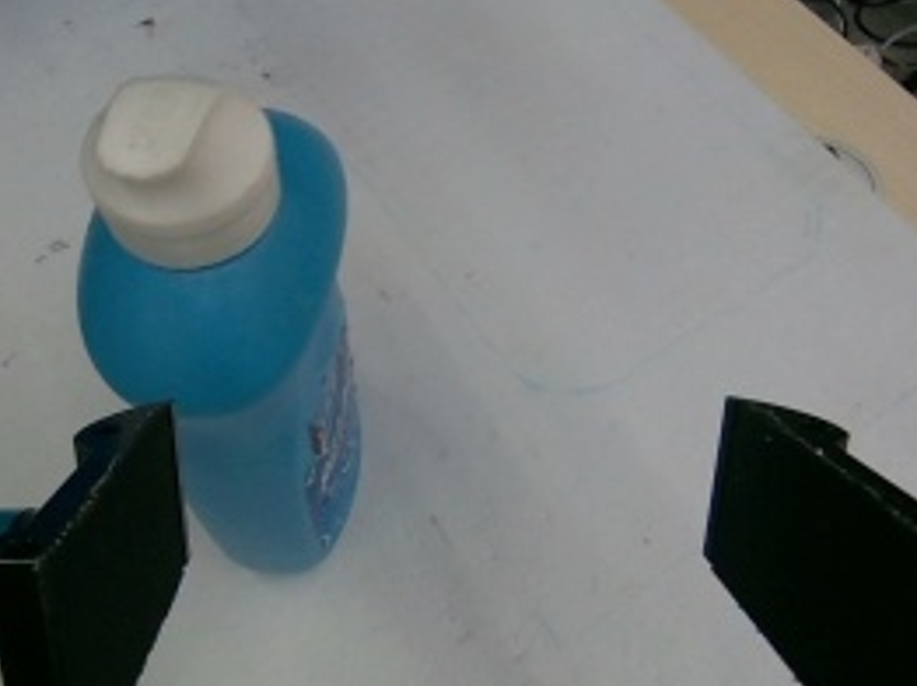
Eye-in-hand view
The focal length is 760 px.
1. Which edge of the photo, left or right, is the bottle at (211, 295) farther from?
right
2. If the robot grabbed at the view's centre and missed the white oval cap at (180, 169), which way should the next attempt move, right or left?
left
